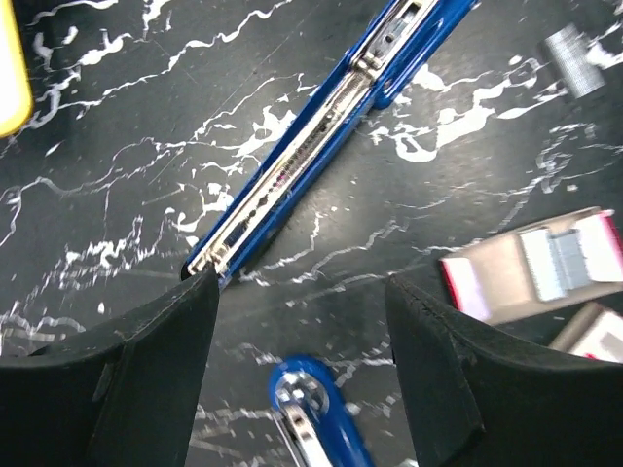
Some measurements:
[request] Are the gripper and the blue stapler at (403, 36) aligned to within 4.1 centimeters?
[reply] No
[request] What is the projected distance from the fingertips to the blue stapler at (403, 36) along the approach direction?
[reply] Roughly 10.4 centimeters
[request] how much left or right till im lined up with the yellow-rimmed whiteboard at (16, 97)
[reply] Left: 15.3 centimeters
[request] How far does the TCP still need to travel forward to reach the level of the yellow-rimmed whiteboard?
[reply] Roughly 10.3 centimeters
